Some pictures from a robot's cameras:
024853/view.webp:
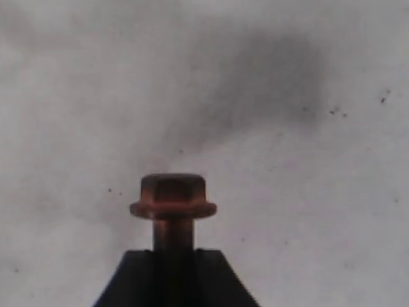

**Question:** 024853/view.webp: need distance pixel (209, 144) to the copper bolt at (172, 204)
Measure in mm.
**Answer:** 49 millimeters.

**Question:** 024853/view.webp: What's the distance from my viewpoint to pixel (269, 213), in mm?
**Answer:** 161 millimeters.

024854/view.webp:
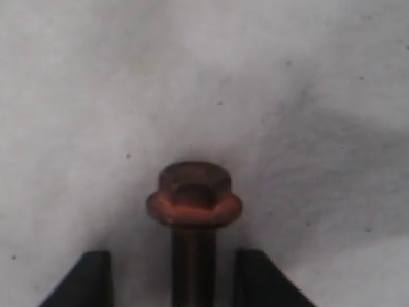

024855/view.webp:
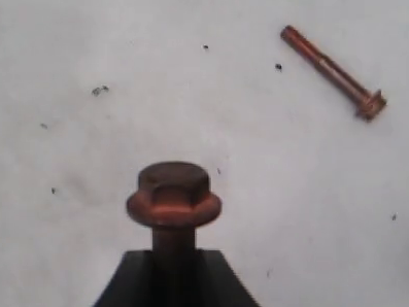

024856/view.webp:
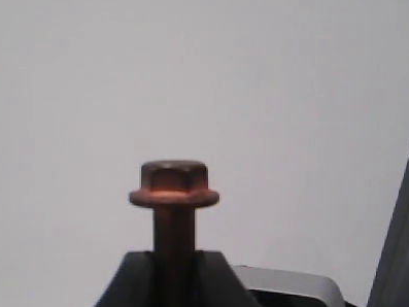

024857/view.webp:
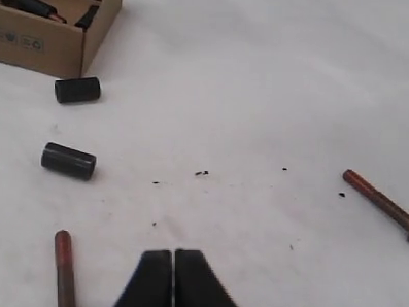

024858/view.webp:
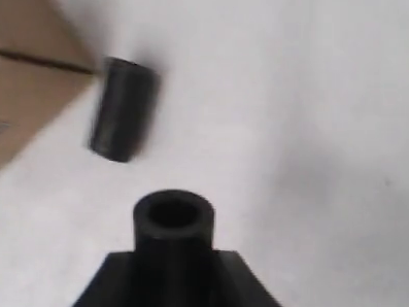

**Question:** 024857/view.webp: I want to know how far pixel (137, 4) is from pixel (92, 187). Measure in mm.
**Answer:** 257 millimeters.

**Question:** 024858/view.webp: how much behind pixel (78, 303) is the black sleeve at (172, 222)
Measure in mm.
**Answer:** 25 millimeters.

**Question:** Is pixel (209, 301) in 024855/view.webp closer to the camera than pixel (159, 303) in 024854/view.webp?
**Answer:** Yes.

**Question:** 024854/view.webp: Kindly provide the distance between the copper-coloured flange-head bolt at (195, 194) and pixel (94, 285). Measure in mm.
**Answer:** 27 millimeters.

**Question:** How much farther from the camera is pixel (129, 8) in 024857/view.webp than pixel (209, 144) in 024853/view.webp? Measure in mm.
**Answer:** 357 millimeters.

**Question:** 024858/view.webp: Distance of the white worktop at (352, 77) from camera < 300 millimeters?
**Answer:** Yes.

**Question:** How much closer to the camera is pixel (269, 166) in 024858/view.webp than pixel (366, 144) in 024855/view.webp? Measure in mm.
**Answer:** 160 millimeters.

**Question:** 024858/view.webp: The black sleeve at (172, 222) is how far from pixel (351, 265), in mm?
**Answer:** 80 millimeters.

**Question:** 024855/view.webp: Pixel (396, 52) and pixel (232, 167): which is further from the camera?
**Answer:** Pixel (396, 52).

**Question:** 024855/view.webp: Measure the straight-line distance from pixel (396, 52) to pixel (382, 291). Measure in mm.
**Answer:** 164 millimeters.

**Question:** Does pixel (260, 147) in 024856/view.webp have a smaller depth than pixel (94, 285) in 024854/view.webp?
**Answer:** No.

